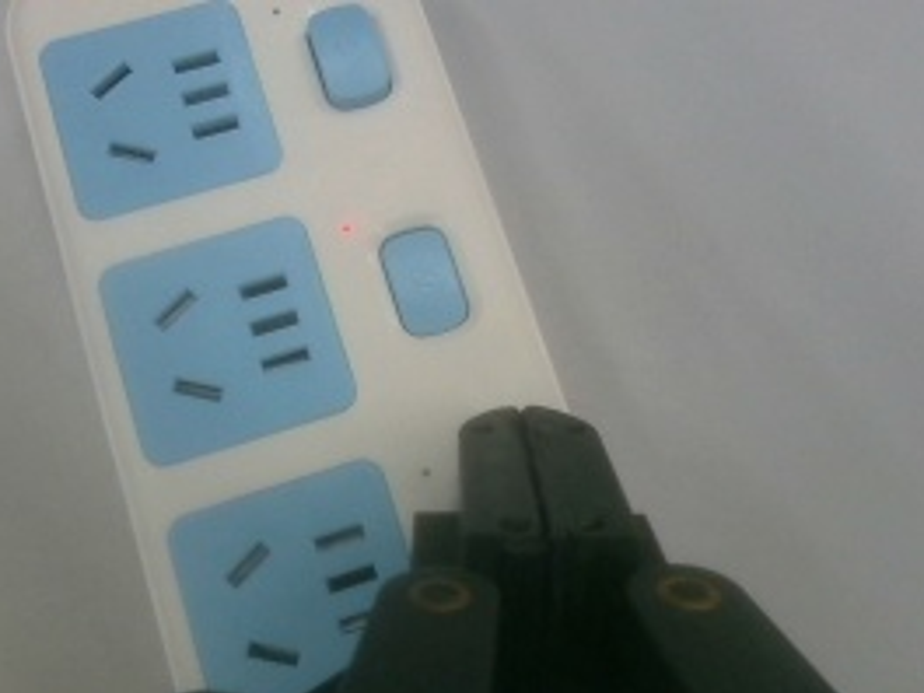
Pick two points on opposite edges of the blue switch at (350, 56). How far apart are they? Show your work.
Physical size ≈ 1.2 cm
Opposite edges: (320, 67), (383, 46)
Size in pixels = √((383 − 320)² + (67 − 46)²) = 66 px
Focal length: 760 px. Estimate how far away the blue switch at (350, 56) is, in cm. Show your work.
Depth = focal length × physical size ÷ size in pixels = 760 × 1.2 ÷ 66 = 13.8 cm
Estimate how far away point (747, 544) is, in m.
0.151
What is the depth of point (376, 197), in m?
0.128
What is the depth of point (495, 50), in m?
0.166
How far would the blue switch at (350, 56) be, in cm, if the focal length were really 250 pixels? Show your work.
Depth = focal length × physical size ÷ size in pixels = 250 × 1.2 ÷ 66 = 4.5 cm
